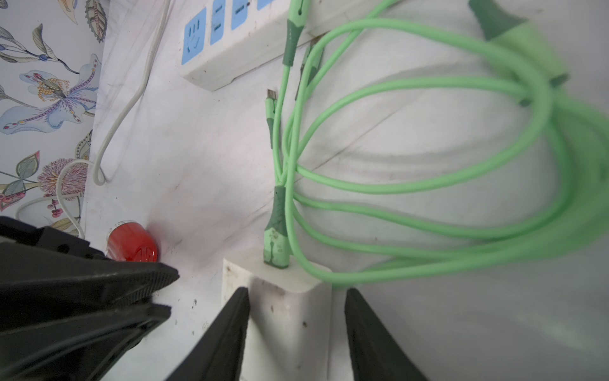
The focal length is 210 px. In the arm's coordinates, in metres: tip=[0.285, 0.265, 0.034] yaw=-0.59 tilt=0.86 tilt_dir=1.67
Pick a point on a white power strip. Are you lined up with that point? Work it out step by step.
White power strip: pixel (235, 33)
Where the gripper would land if lowered straight down: (298, 304)
Error right in the image ≈ -0.045 m
Error up in the image ≈ 0.144 m
Image right, in the arm's axes = (cos(yaw), sin(yaw)) = (cos(-0.59), sin(-0.59)) = (0.831, -0.556)
Image up, in the arm's axes = (-sin(yaw), cos(yaw)) = (0.556, 0.831)
Move = error right × image right + error up × image up = -0.045 × (0.831, -0.556) + 0.144 × (0.556, 0.831) = (0.043, 0.145) m
New position = tip + move = (0.285, 0.265) + (0.043, 0.145) = (0.328, 0.410) m
Distance to move = √(0.043² + 0.145²) = 0.151 m
Lined up (within 0.02 m)? 0.151 ≥ 0.02, so no
